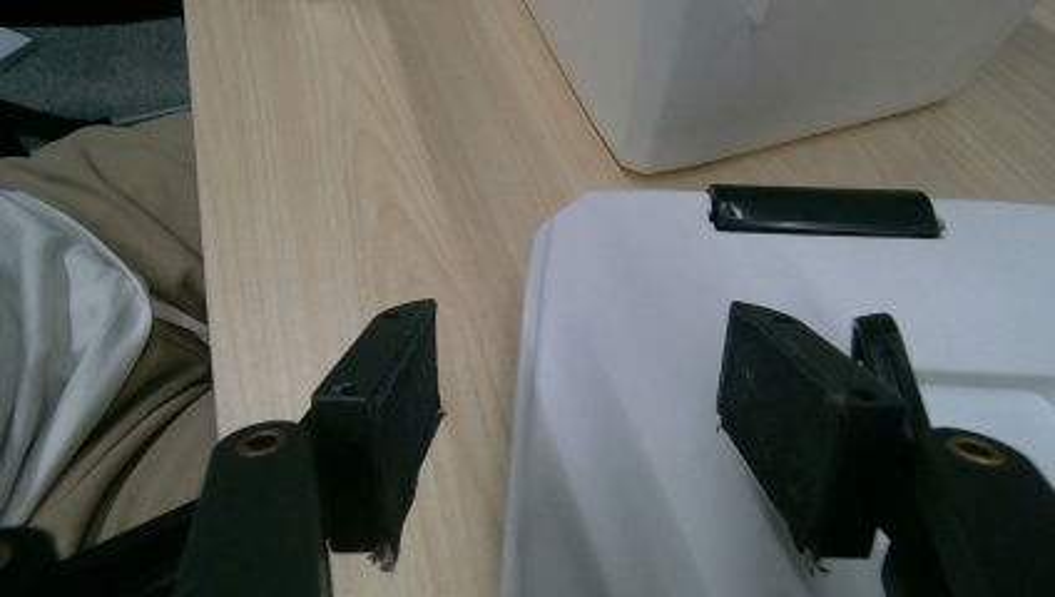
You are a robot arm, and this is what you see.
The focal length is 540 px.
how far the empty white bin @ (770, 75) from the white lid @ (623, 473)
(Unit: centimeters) approx. 13.7 cm
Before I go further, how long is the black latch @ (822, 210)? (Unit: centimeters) approx. 6.8 cm
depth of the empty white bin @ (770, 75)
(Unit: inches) approx. 7.0 in
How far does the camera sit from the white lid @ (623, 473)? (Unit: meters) approx. 0.131 m
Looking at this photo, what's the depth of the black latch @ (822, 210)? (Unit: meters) approx. 0.166 m
